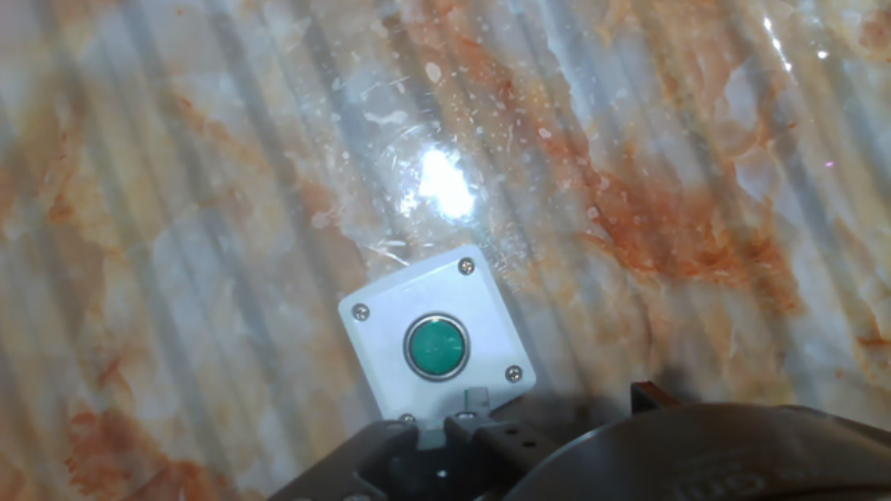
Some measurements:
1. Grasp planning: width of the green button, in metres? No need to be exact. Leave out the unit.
0.02
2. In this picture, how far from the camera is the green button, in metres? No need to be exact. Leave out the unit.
0.27
